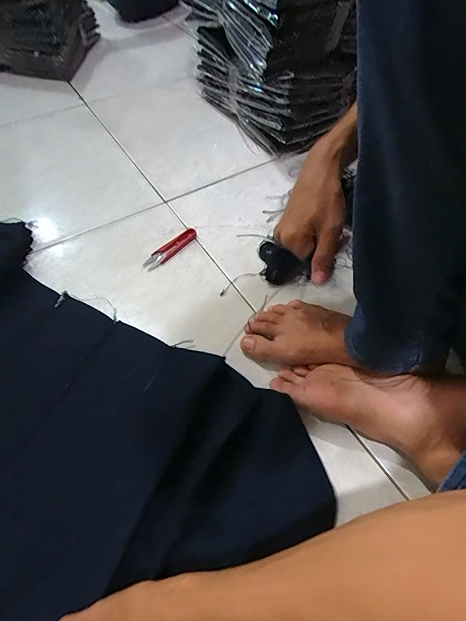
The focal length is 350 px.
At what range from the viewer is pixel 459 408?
0.350 meters

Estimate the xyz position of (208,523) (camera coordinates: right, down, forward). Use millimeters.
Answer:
(-24, 205, 338)

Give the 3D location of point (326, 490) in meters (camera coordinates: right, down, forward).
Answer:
(0.097, 0.187, 0.365)

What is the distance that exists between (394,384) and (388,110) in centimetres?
27.4

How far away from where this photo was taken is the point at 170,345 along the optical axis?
456mm

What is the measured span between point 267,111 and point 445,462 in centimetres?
60.6

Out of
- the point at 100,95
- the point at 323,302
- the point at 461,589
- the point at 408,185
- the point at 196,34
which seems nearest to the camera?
the point at 461,589

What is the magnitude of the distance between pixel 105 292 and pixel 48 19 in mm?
653

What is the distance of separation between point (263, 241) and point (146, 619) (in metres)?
0.458

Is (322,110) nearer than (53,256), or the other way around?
(53,256)

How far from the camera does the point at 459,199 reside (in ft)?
0.802

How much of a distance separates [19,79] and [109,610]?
96.3cm

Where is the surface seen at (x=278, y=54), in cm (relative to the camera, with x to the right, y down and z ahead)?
(6.9, -38.9, 53.2)

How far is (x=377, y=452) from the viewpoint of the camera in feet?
1.285

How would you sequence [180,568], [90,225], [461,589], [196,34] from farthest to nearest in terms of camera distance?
[196,34] > [90,225] > [180,568] > [461,589]

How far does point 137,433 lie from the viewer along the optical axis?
0.383m

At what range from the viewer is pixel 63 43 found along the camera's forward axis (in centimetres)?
80.0

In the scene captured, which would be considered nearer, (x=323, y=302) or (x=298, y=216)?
(x=298, y=216)

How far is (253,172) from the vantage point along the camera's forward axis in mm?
663

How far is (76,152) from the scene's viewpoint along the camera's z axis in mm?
678

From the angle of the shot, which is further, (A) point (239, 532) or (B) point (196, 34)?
(B) point (196, 34)

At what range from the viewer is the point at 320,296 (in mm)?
503

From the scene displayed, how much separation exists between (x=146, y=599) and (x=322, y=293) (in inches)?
15.38
